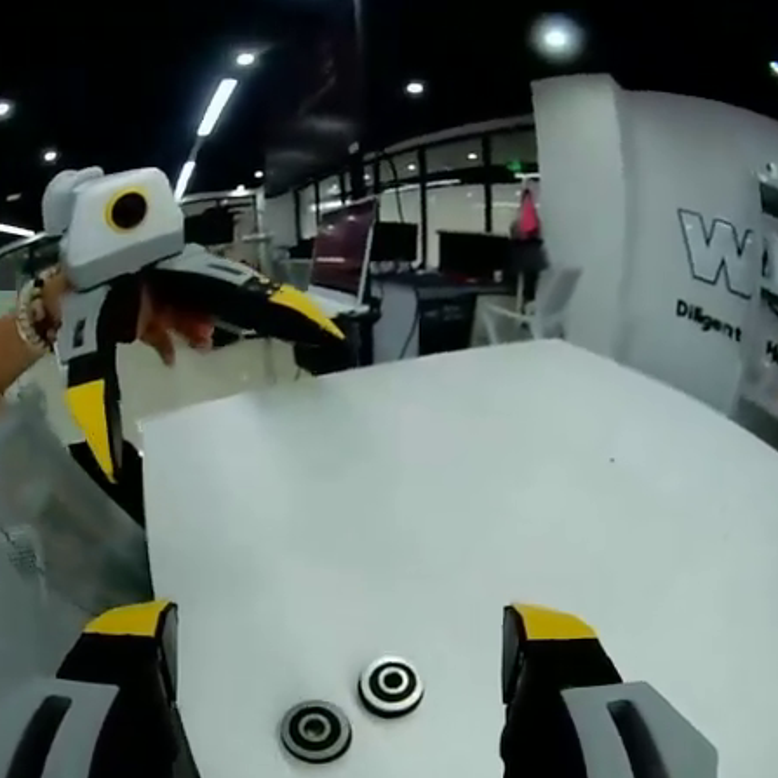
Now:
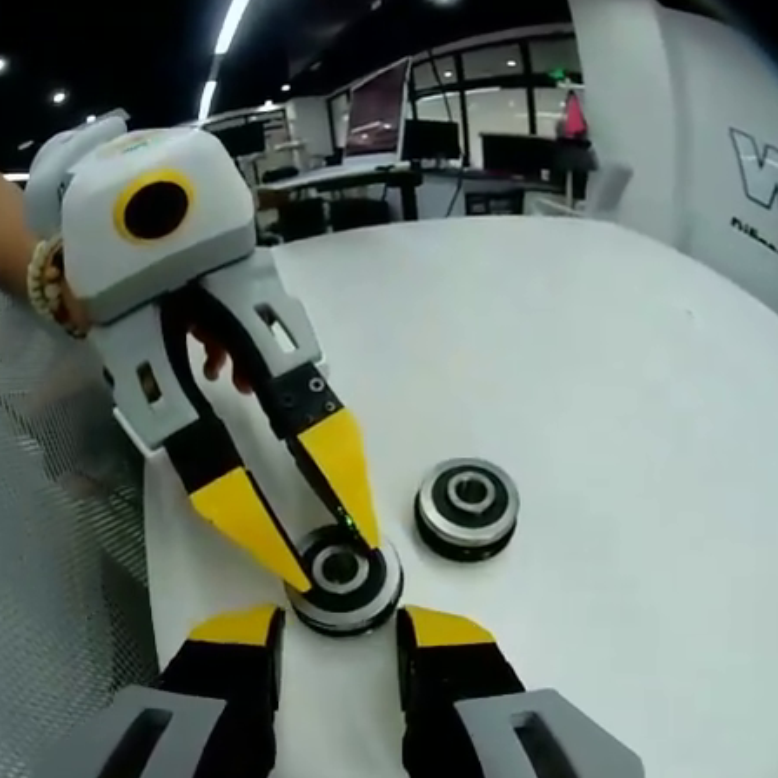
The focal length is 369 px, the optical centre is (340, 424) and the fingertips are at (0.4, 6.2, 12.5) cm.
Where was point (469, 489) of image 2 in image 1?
[392, 679]
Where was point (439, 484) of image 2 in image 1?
[373, 674]
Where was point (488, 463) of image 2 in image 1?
[408, 659]
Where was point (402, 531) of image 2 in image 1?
[349, 697]
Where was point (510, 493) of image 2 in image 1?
[419, 681]
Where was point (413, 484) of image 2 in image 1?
[356, 665]
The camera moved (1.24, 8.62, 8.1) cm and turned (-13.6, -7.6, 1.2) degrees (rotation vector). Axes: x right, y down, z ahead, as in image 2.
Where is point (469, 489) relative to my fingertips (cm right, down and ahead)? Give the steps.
Match in image 1: (392, 679)
Lens distortion: too large to triangulate
Estimated depth ≈ 14.2 cm
Right of the camera ≈ 5.2 cm
Down from the camera ≈ 2.7 cm
Offset = (right, down, depth) - fingertips = (5.2, 2.7, 14.2) - (0.4, 6.2, 12.5) = (4.8, -3.5, 1.7) cm
Between the fingers? no
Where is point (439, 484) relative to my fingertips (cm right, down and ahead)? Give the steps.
Match in image 1: (373, 674)
Lens distortion: too large to triangulate
Estimated depth ≈ 14.7 cm
Right of the camera ≈ 4.1 cm
Down from the camera ≈ 2.5 cm
Offset = (right, down, depth) - fingertips = (4.1, 2.5, 14.7) - (0.4, 6.2, 12.5) = (3.7, -3.7, 2.2) cm
Between the fingers? no
